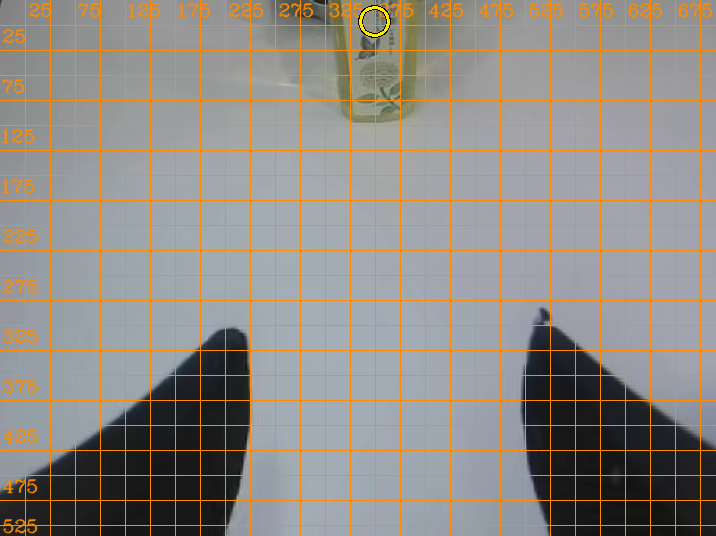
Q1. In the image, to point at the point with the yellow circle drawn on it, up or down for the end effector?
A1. up

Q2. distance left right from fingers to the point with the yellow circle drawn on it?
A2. 5 millimeters left

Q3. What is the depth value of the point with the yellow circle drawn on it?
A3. 429 millimeters

